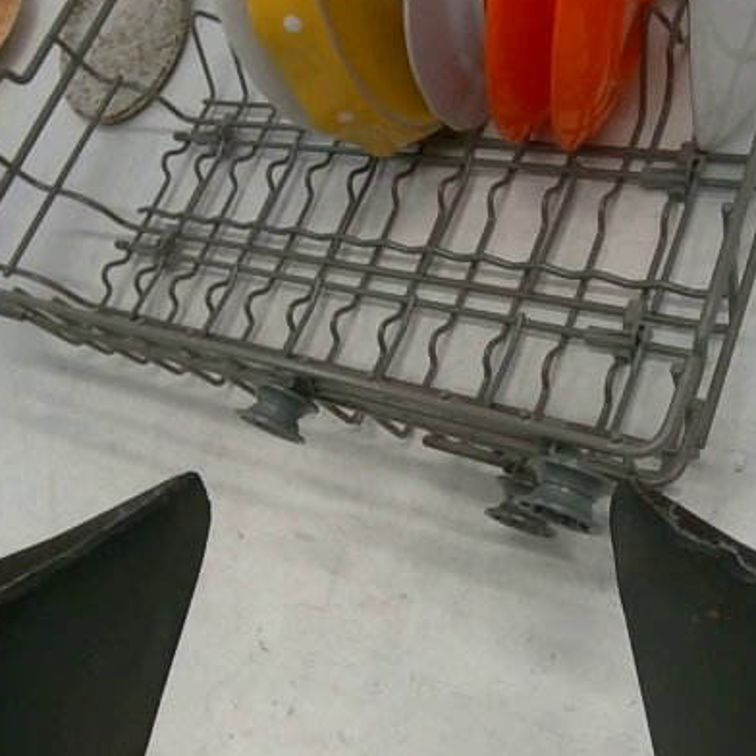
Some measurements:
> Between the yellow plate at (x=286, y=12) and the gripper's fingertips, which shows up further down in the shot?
In the shot, the gripper's fingertips appear further down.
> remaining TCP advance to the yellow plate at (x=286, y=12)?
Around 221 mm to go.
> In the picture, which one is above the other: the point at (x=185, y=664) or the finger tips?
In the picture, the finger tips are above the point at (x=185, y=664).
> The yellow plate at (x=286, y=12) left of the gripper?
Yes
